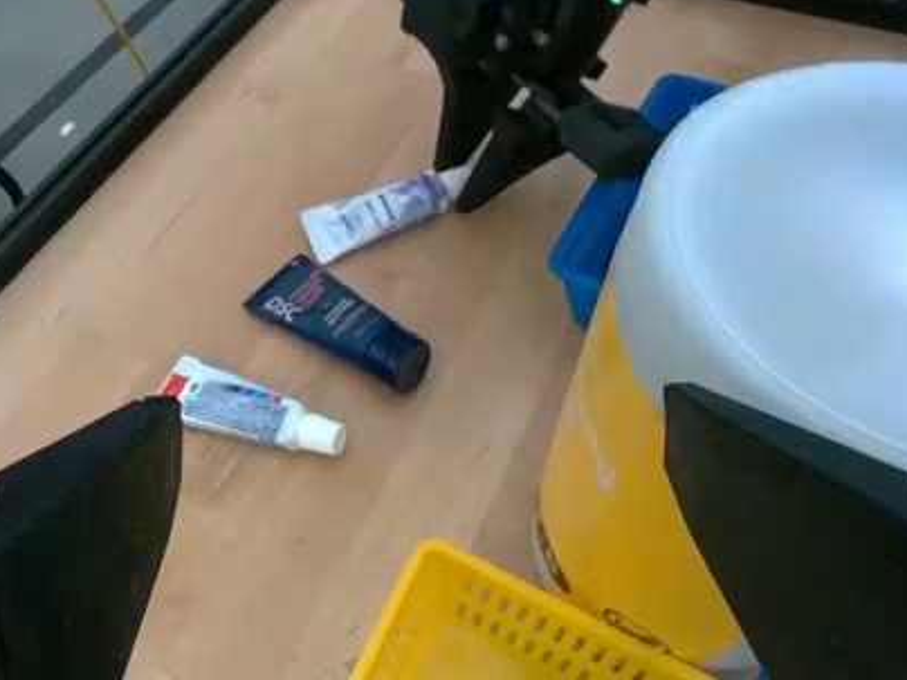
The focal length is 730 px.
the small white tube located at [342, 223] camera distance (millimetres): 417
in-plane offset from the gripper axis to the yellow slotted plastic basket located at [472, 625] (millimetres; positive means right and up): (38, -171)
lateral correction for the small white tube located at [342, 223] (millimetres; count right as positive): -16
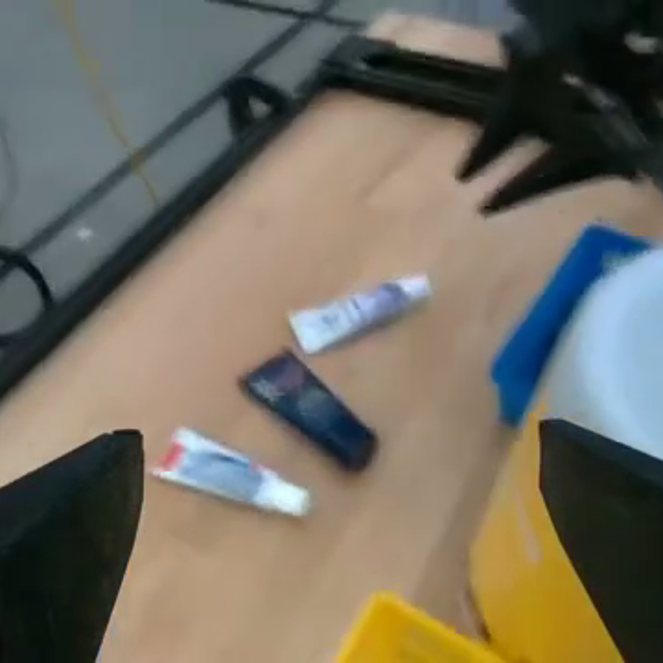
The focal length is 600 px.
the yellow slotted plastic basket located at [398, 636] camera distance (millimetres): 273
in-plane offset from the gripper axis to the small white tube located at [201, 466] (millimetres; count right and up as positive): (-60, -143)
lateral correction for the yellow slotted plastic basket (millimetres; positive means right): 43
